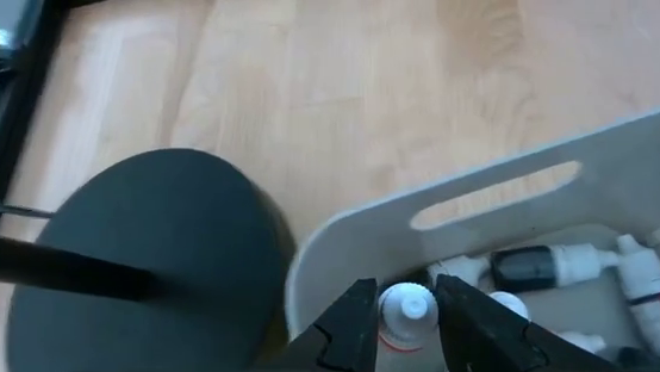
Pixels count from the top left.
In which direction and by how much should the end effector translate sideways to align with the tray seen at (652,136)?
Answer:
Right: 70 mm
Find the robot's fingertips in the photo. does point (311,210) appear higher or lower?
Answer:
Higher
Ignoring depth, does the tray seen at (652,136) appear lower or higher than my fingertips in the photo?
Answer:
Higher
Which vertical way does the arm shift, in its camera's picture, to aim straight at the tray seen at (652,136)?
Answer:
Up
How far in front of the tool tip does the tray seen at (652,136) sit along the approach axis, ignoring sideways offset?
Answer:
~13 mm
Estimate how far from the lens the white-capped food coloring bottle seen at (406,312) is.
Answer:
~97 mm
